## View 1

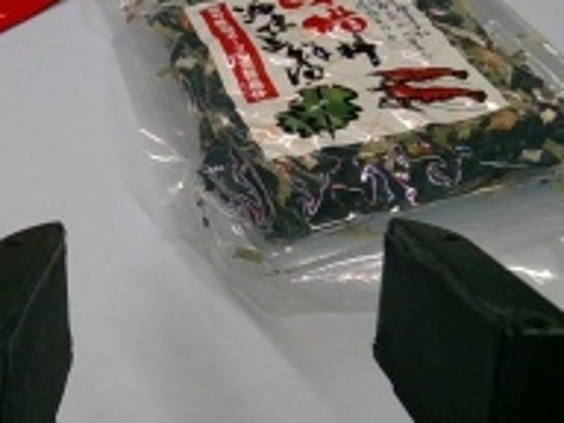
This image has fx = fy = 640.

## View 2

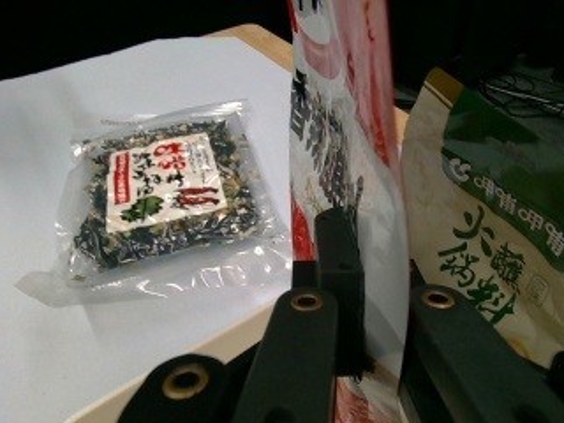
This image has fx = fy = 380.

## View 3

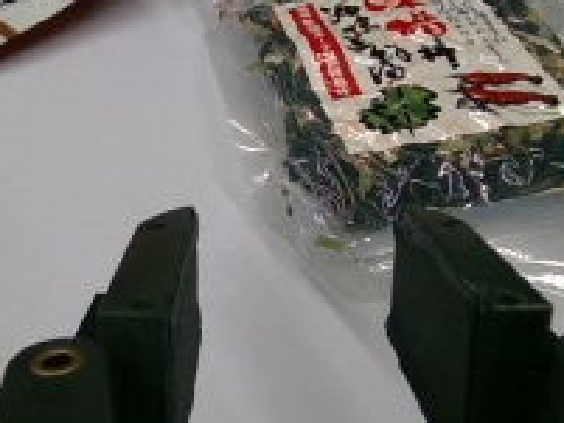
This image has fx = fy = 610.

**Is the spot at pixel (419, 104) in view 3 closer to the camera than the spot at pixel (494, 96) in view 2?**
yes

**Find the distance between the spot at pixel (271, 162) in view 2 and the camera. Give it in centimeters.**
about 39.8 centimetres

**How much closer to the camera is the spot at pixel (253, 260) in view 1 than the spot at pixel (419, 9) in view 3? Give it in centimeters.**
9.7 centimetres

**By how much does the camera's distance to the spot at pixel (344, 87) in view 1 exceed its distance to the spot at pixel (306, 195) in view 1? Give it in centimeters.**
about 3.7 centimetres

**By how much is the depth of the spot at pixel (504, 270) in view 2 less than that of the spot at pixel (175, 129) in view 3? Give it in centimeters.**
10.7 centimetres

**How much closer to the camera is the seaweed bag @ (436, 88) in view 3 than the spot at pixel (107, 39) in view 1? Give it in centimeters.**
5.5 centimetres

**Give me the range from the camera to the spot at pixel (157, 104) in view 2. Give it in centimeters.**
about 49.2 centimetres

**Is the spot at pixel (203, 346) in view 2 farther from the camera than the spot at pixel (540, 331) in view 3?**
yes

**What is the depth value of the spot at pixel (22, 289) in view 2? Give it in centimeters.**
about 31.5 centimetres

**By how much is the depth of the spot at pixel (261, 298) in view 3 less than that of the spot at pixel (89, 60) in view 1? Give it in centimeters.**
8.9 centimetres

